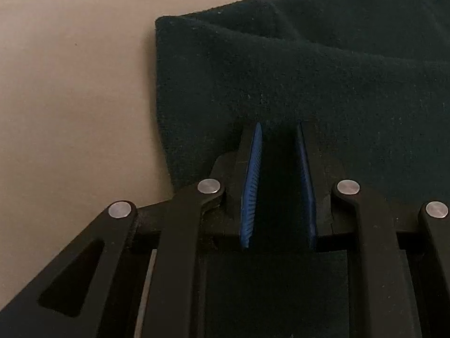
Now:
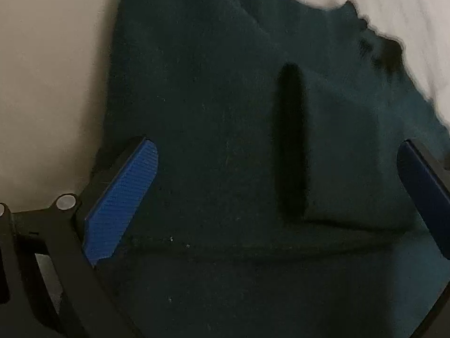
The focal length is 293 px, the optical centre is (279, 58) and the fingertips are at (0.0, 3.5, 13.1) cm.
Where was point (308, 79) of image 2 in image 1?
[422, 72]
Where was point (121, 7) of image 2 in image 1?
[158, 112]
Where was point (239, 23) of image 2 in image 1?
[294, 58]
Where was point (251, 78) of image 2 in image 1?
[339, 114]
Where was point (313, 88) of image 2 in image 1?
[432, 78]
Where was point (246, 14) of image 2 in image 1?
[302, 42]
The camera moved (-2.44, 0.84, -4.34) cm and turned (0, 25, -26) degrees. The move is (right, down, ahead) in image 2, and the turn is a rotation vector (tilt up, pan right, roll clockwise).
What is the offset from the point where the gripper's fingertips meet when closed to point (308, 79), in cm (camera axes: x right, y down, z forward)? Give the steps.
Match in image 1: (422, 72)
Lens distortion: too large to triangulate
Estimated depth ~ 19.8 cm
Right of the camera = (x - centre x) * depth / focal length = (308 - 279) * 19.8 / 293 = 2.0 cm
Down from the camera = (y - centre y) * depth / focal length = (79 - 58) * 19.8 / 293 = 1.4 cm
From the fingertips = (right, down, depth) - fingertips = (2.0, 1.4, 19.8) - (0.0, 3.5, 13.1) = (2.0, -2.1, 6.7) cm
Between the fingers? no
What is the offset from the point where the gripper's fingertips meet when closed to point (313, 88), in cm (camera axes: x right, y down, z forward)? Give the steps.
Match in image 1: (432, 78)
Lens distortion: too large to triangulate
Estimated depth ~ 19.8 cm
Right of the camera = (x - centre x) * depth / focal length = (313 - 279) * 19.8 / 293 = 2.3 cm
Down from the camera = (y - centre y) * depth / focal length = (88 - 58) * 19.8 / 293 = 2.0 cm
From the fingertips = (right, down, depth) - fingertips = (2.3, 2.0, 19.8) - (0.0, 3.5, 13.1) = (2.3, -1.5, 6.7) cm
Between the fingers? no
